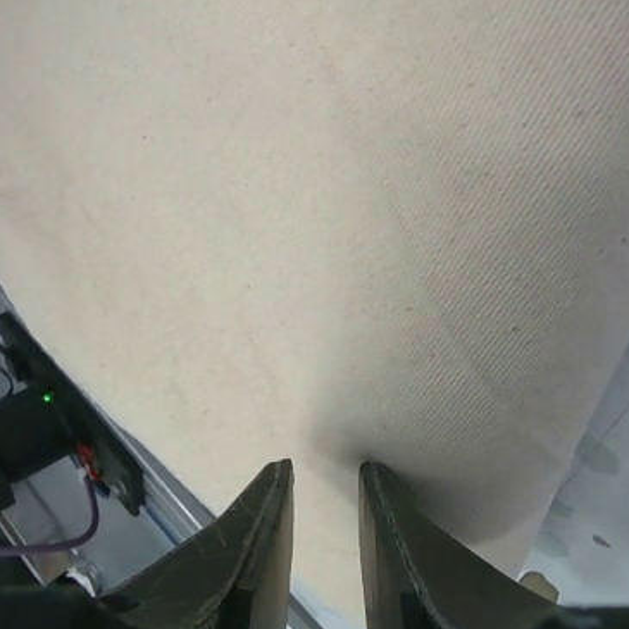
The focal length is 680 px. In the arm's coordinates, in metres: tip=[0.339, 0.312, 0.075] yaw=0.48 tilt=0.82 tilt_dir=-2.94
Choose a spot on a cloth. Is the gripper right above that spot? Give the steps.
Cloth: pixel (326, 219)
Going straight down, the gripper lands at: (344, 463)
Error right in the image ≈ -0.008 m
Error up in the image ≈ 0.055 m
Image right, in the arm's axes = (cos(yaw), sin(yaw)) = (cos(0.48), sin(0.48)) = (0.887, 0.462)
Image up, in the arm's axes = (-sin(yaw), cos(yaw)) = (-0.462, 0.887)
Move = error right * image right + error up * image up = -0.008 * (0.887, 0.462) + 0.055 * (-0.462, 0.887) = (-0.033, 0.045) m
Goal = tip + move = (0.339, 0.312) + (-0.033, 0.045) = (0.306, 0.357) m
Length of the move = sqrt((-0.033)^2 + 0.045^2) = 0.056 m
Lined up (within 0.02 m)? 0.056 >= 0.02, so no
